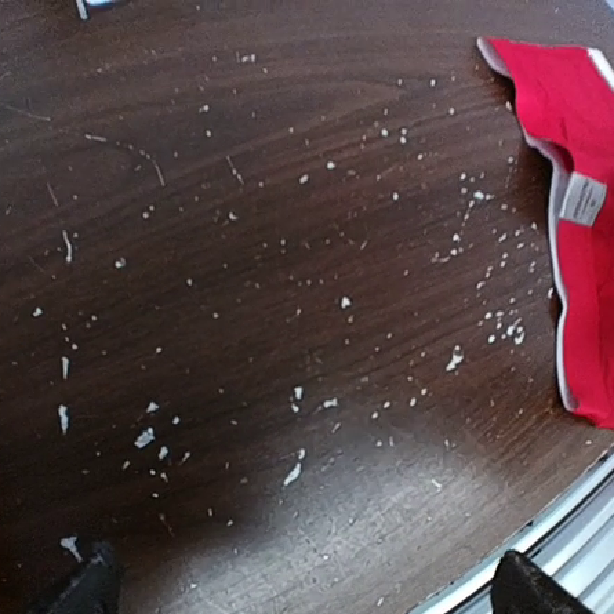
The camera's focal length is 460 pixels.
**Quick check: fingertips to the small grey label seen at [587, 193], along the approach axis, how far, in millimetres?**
Approximately 216 millimetres.

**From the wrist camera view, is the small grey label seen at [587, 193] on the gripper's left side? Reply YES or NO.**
NO

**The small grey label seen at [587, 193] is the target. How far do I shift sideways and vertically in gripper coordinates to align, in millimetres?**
186 millimetres to the right, 69 millimetres up.

